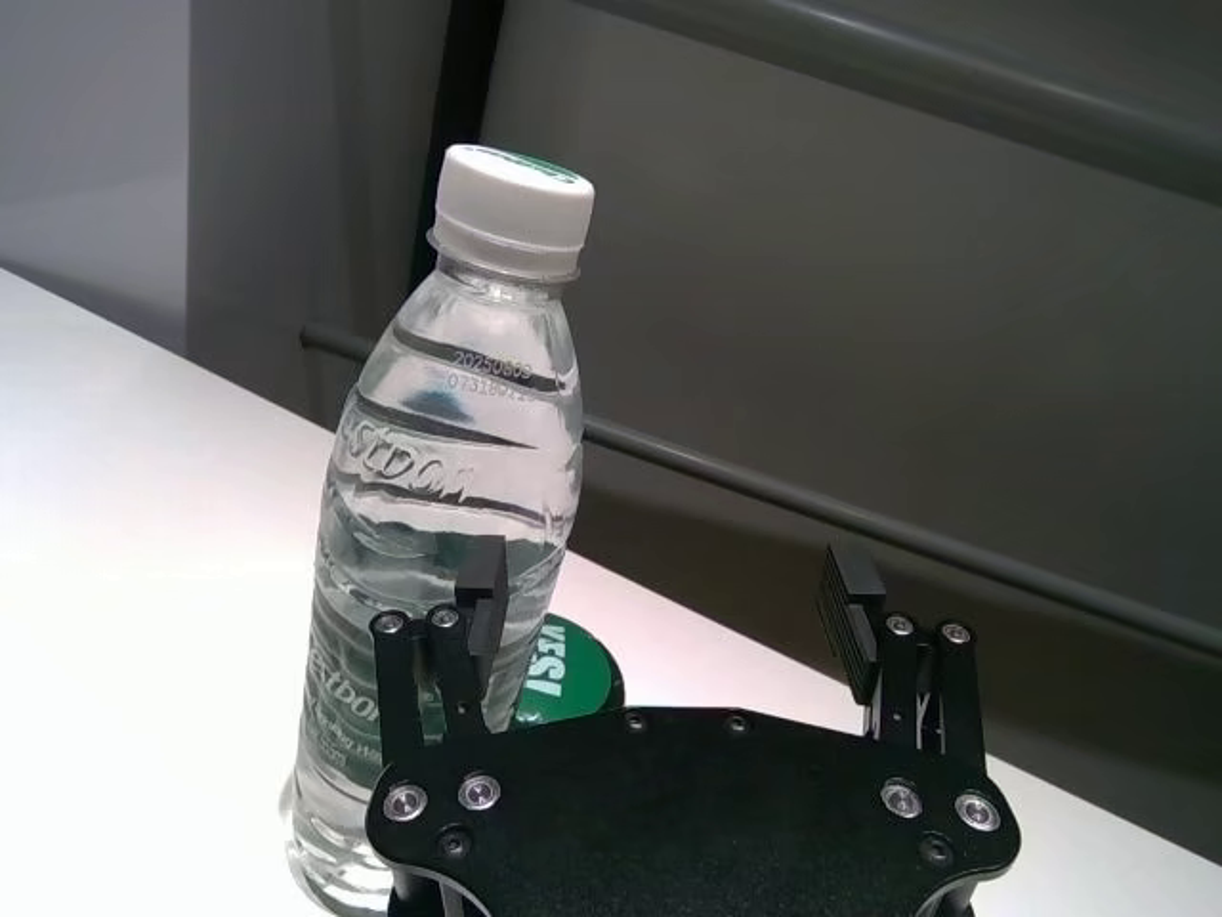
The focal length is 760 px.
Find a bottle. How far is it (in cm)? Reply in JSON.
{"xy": [461, 425], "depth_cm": 15.9}
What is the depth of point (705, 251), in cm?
78.2
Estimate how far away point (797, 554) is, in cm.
91.0
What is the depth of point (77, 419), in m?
0.42
